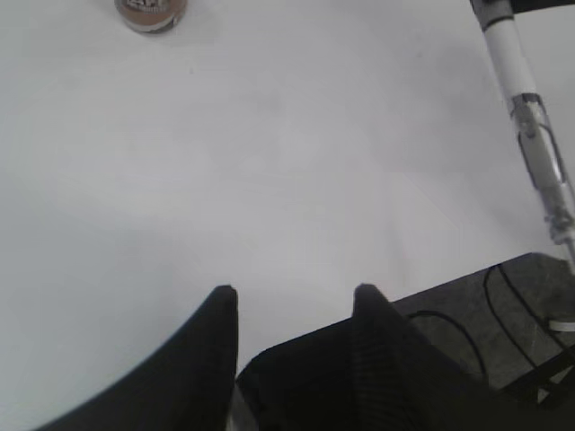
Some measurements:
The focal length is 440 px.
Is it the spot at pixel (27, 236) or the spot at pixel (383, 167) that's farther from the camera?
the spot at pixel (383, 167)
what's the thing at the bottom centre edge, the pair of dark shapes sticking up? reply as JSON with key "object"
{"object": "gripper fingers"}
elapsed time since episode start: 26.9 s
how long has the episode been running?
26.9 s
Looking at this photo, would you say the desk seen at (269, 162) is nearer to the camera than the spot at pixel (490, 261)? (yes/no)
yes
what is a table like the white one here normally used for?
working or putting things on
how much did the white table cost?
Can't tell the table's price from a photo.
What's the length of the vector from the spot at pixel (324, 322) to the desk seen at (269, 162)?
159 mm
